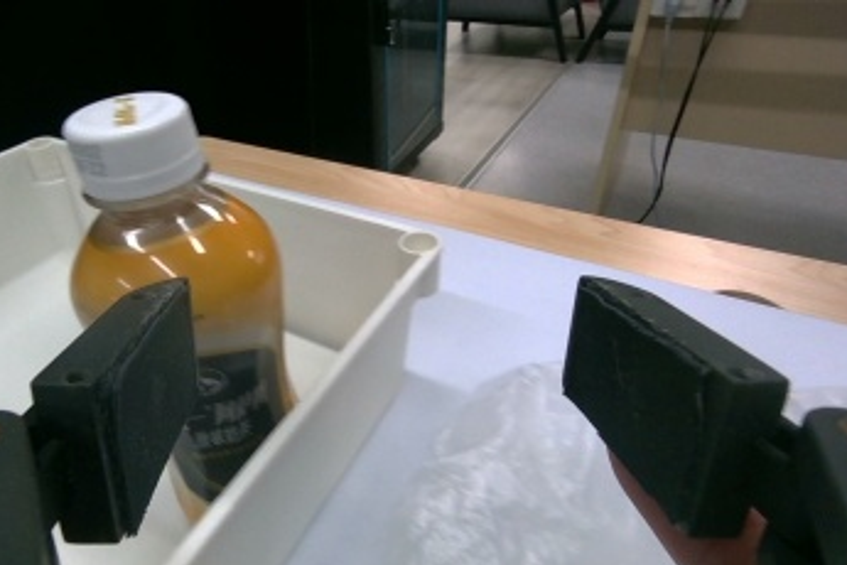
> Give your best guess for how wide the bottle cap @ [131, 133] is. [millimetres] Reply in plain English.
Around 29 millimeters, I'd say.
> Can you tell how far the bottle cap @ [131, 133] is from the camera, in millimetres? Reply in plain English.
I'd estimate 122 millimeters.
